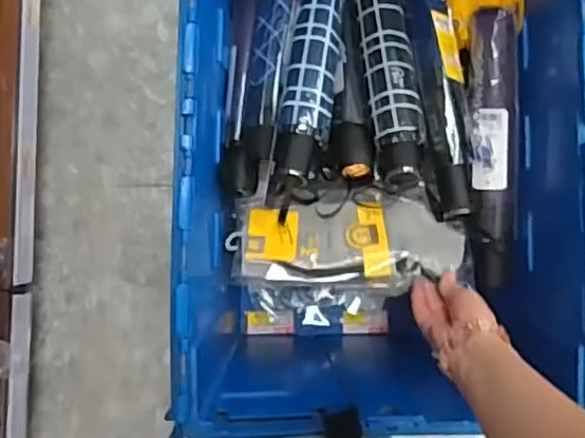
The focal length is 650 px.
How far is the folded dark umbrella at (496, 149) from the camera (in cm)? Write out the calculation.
Edge pixels: (493, 7), (493, 289)
True size ≈ 33.2 cm
Apparent size = 289 - 7 = 282 px
Distance from the camera = focal length * true size / apparent size = 650 * 33.2 / 282 = 76.5 cm
